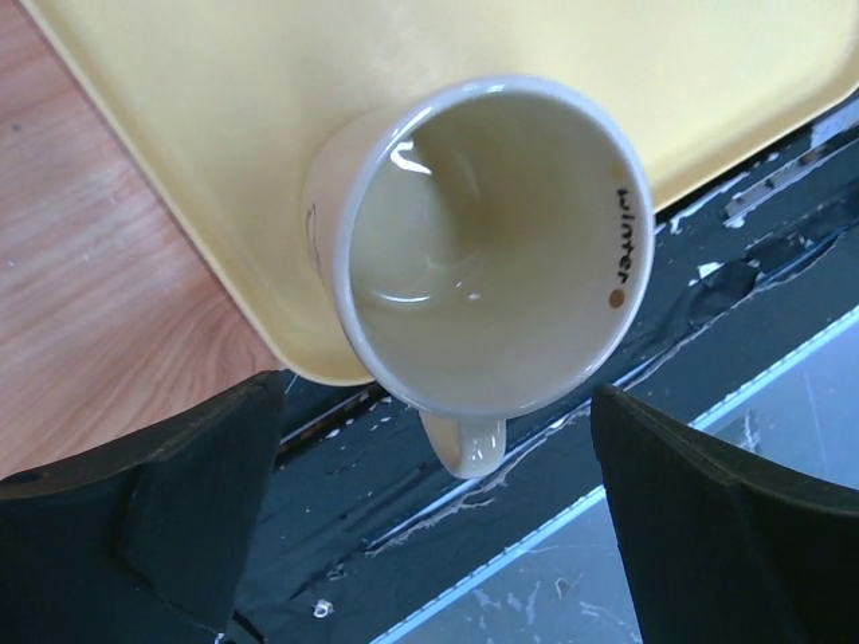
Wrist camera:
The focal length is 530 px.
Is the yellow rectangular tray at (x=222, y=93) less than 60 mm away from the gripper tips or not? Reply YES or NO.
NO

